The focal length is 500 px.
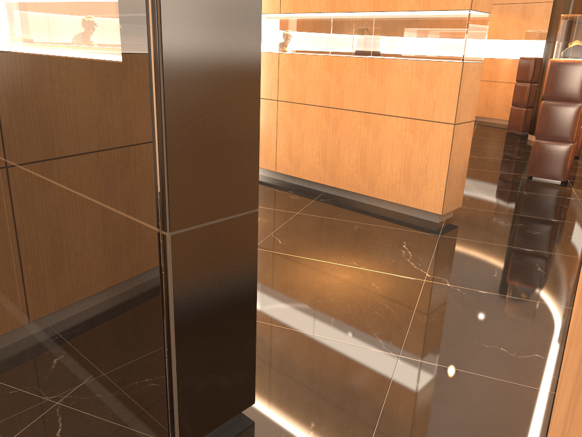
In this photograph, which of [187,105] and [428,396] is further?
[428,396]

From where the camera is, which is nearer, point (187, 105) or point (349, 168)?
point (187, 105)

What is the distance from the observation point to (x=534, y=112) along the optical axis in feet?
31.2

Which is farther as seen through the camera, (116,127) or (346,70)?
(346,70)

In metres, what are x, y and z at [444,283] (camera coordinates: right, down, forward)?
(1.06, 0.45, 3.50)

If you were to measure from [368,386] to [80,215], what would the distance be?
1619 mm

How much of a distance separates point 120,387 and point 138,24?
1104 mm

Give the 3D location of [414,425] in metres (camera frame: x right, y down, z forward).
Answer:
(0.53, 0.89, 2.16)

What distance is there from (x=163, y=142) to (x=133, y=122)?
0.12 meters

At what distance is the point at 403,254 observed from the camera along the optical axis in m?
3.98

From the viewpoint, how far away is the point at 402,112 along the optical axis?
15.4ft

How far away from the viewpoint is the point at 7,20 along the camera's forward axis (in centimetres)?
109

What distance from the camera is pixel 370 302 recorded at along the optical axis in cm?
320

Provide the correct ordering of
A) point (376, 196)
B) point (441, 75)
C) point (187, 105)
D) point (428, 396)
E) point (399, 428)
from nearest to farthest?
point (187, 105), point (399, 428), point (428, 396), point (441, 75), point (376, 196)

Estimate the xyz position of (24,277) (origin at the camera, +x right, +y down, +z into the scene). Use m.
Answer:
(-0.66, 0.15, 1.25)

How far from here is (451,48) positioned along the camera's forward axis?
4.26 meters

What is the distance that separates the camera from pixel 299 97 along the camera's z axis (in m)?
5.51

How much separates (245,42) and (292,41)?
3.99 m

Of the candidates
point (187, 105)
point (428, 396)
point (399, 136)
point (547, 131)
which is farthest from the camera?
point (547, 131)

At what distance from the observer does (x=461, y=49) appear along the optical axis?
165 inches

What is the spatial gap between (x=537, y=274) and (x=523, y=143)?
6380 millimetres

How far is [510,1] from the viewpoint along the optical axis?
11.1m

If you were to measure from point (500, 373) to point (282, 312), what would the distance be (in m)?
1.23
